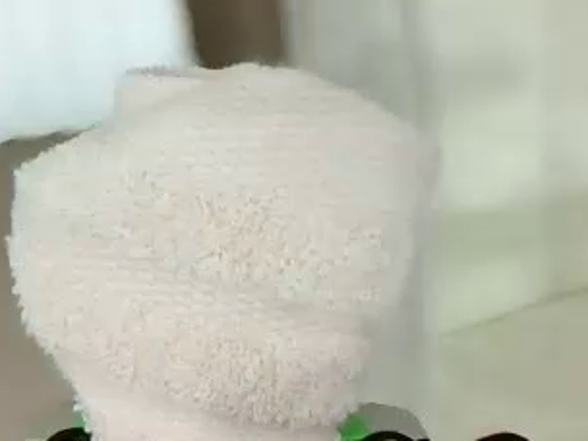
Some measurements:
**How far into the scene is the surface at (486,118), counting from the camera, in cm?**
38.4 cm.

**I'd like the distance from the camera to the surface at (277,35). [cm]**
Roughly 33.9 cm from the viewpoint.

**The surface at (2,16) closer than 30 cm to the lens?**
yes

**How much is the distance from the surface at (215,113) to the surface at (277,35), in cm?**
24.6 cm or so.

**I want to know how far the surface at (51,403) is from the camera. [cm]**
Approximately 36.8 cm.

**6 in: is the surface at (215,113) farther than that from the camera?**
no

